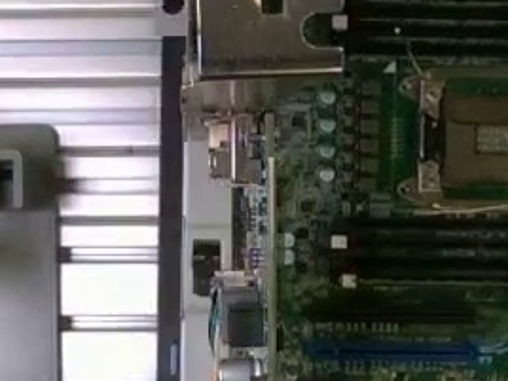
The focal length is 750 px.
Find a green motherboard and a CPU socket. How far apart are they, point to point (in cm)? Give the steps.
Green motherboard: pixel (505, 211), depth ≈ 40.1 cm
CPU socket: pixel (501, 129), depth ≈ 40.0 cm
Difference in the image plane ≈ 4.4 cm
Depth difference = 40.1 − 40.0 = 0.1 cm
Total distance = √(difference in the image plane² + depth difference²) = √(4.4² + 0.1²) = 4.4 cm
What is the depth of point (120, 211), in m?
0.43
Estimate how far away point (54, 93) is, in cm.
43.2
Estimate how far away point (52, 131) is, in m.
0.43
